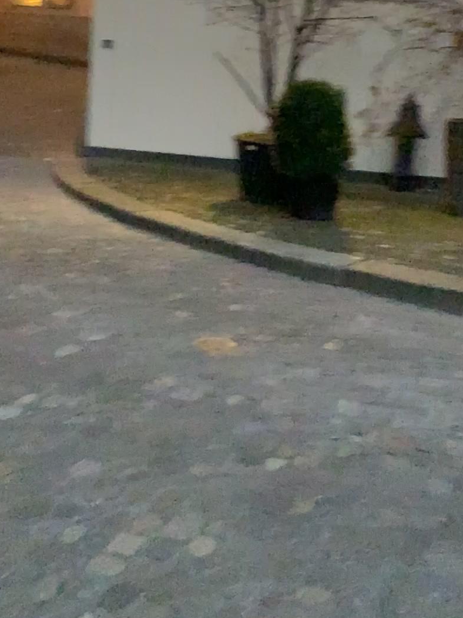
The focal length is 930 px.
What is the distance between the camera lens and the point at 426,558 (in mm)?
2483

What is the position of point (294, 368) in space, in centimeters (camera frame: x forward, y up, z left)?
(382, -24, -26)

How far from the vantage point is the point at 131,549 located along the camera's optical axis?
2.42 meters

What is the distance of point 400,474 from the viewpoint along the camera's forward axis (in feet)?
9.72

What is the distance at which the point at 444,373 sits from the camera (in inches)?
155

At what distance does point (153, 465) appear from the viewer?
289 cm

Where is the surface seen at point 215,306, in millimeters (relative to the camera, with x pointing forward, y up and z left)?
(4639, 10, 79)

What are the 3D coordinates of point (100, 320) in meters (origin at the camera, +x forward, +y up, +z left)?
(4.26, -0.05, 0.59)

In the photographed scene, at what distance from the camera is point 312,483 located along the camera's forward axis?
9.37 feet

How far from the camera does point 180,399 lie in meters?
3.41

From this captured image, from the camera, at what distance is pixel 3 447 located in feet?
9.60

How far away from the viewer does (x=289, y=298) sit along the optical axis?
494 cm
